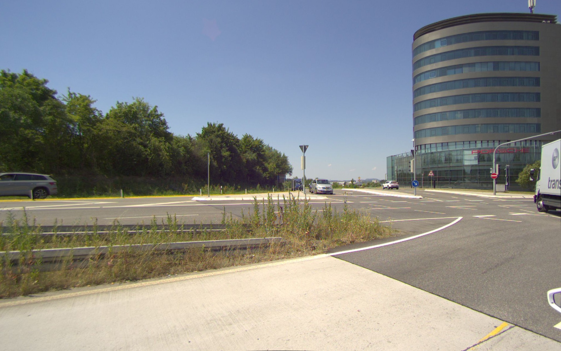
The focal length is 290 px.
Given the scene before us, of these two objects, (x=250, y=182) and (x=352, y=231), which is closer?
(x=352, y=231)

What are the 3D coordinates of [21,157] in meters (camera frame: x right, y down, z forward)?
(-22.17, -1.63, 24.44)

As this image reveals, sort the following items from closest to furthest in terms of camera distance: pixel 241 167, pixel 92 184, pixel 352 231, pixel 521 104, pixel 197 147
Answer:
pixel 352 231 → pixel 92 184 → pixel 197 147 → pixel 241 167 → pixel 521 104

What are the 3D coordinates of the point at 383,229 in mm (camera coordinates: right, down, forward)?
(3068, 1515, 8732)

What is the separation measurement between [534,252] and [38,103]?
31.8 metres

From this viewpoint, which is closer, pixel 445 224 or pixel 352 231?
pixel 352 231

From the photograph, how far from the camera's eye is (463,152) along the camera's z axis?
6057cm

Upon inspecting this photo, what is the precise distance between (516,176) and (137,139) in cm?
6252

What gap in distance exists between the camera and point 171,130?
36390 millimetres

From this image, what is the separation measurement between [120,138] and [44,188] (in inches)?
391

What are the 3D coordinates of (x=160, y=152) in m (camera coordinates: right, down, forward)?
(-13.54, -2.67, 31.90)

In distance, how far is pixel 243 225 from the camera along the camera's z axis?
22.8 feet

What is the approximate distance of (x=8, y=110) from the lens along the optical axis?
826 inches

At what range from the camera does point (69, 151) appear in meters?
26.3

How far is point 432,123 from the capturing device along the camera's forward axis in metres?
71.9

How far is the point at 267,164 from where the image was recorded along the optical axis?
6670cm

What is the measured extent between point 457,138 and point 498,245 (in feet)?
241

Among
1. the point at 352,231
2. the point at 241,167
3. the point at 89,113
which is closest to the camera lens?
the point at 352,231

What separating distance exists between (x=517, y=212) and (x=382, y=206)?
6307 mm

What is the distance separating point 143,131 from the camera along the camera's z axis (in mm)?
34324

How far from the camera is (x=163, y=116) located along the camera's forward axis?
34.1 m

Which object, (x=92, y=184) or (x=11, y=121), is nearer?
(x=11, y=121)

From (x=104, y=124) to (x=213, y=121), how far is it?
22950 mm
